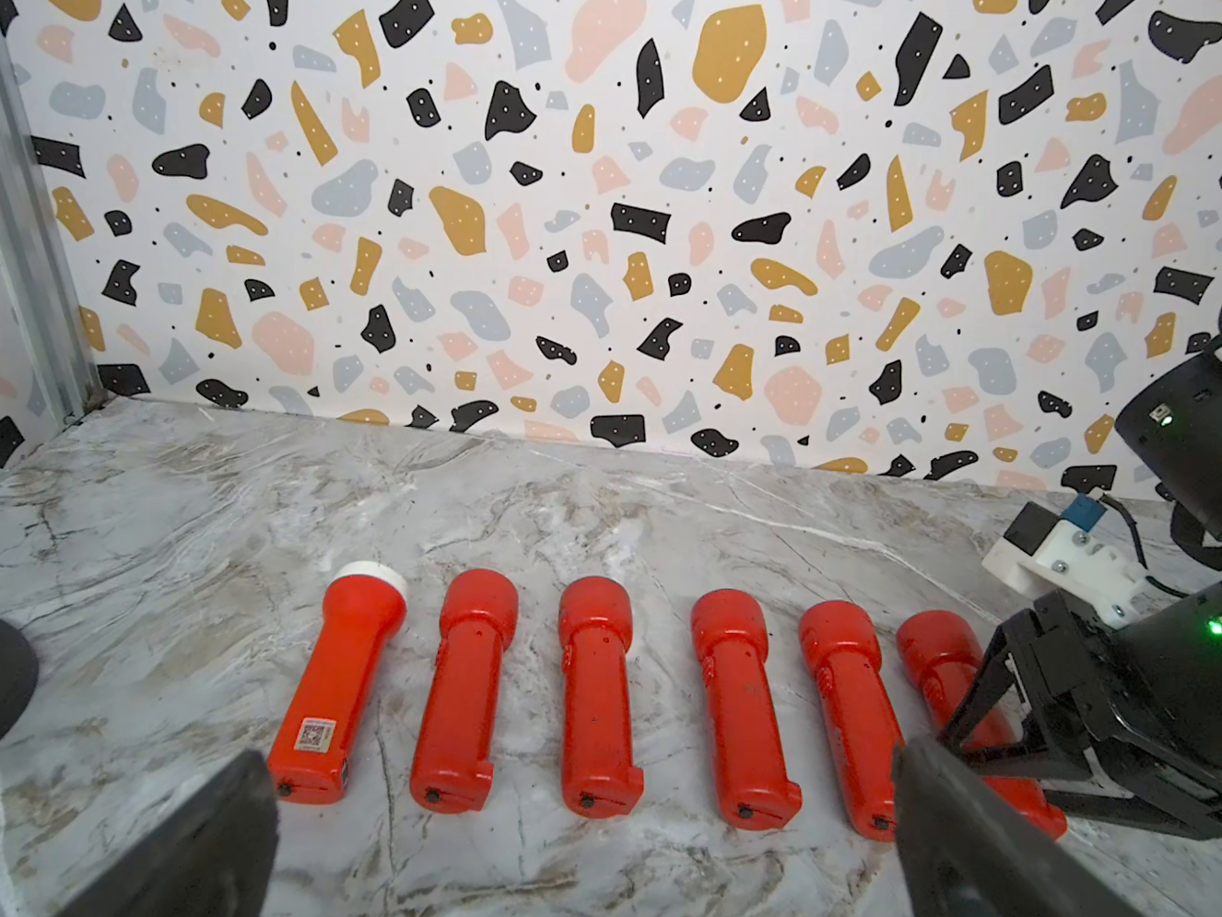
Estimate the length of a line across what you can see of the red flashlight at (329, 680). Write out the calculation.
Actual size ≈ 3.4 cm
Edge pixels: (304, 672), (368, 694)
Size in pixels = √((368 - 304)² + (694 - 672)²) = 68 px
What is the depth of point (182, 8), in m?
0.476
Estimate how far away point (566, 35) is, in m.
0.489
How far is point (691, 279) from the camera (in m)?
0.576
